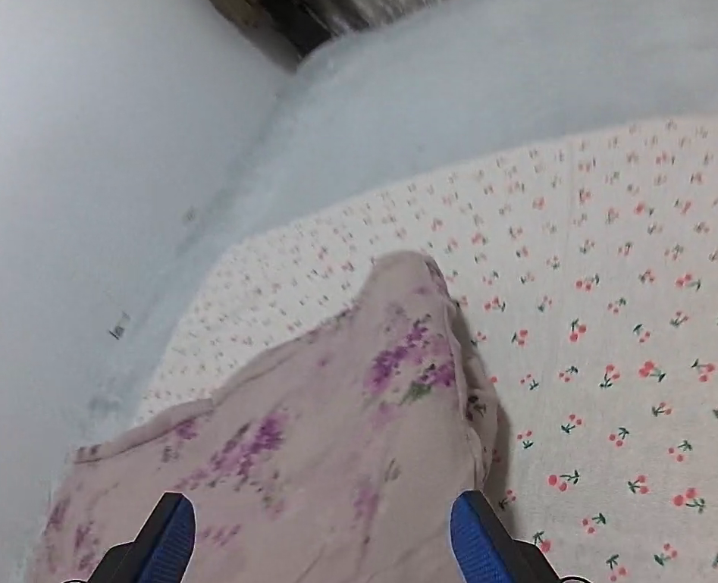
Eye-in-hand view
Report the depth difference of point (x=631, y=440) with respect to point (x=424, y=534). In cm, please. 5.0 centimetres
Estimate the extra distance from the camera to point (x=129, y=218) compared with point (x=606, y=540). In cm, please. 121.7 centimetres
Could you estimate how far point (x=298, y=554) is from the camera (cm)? 22.7 centimetres
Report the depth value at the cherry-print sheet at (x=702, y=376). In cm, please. 23.7 centimetres
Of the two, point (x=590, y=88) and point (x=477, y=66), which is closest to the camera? point (x=590, y=88)
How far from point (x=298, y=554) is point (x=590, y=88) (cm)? 63.3 centimetres
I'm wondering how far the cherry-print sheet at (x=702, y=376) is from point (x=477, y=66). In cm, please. 70.6 centimetres
